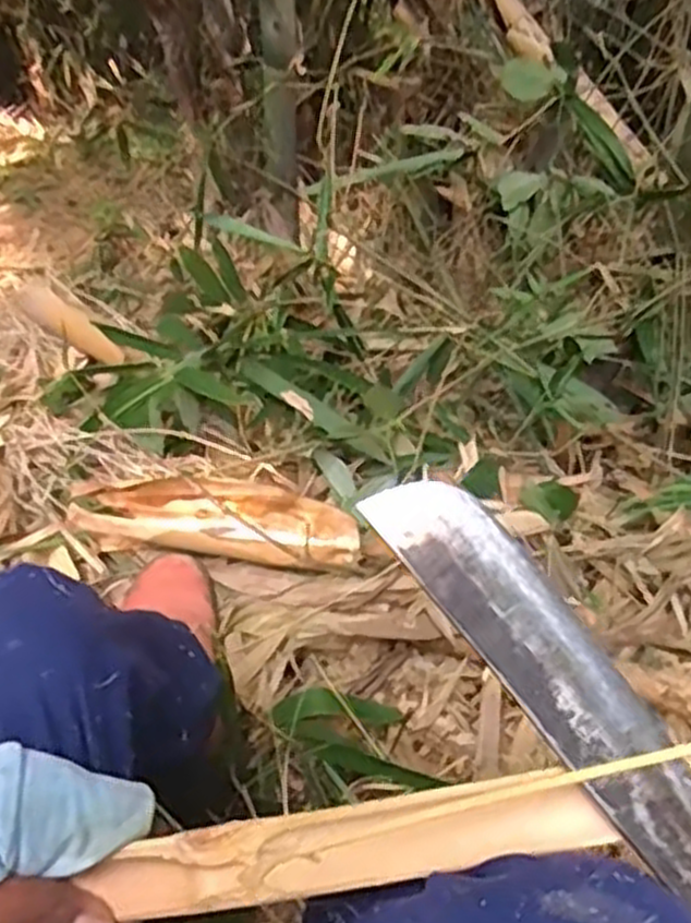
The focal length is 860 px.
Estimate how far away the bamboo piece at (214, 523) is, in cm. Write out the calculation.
Edges: (72, 505), (361, 540)
Real span ≈ 36.2 cm
Span in the image = sqrt((361 - 72)^2 + (540 - 505)^2) = 291 px
Depth = focal length * real span / span in the image = 860 * 36.2 / 291 = 107.0 cm
